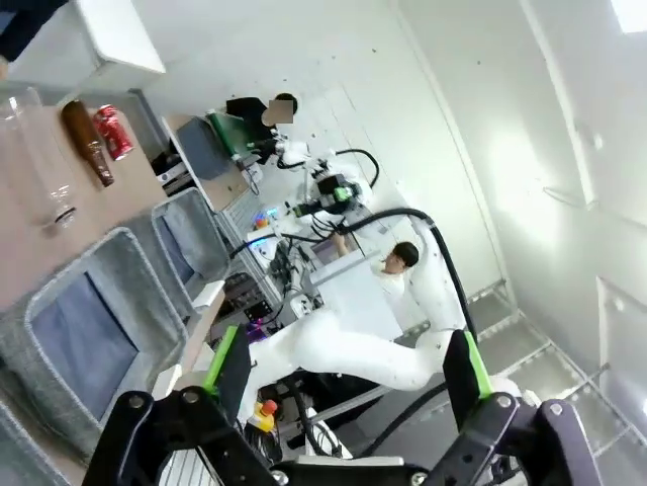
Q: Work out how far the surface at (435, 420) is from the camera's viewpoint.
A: roughly 316.6 cm
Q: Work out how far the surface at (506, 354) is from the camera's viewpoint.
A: roughly 342.2 cm
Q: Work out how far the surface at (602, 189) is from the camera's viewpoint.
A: roughly 177.4 cm
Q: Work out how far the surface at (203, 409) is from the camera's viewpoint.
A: roughly 9.2 cm
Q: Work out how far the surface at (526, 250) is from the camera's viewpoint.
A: roughly 326.5 cm
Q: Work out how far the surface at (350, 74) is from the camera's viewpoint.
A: roughly 326.4 cm
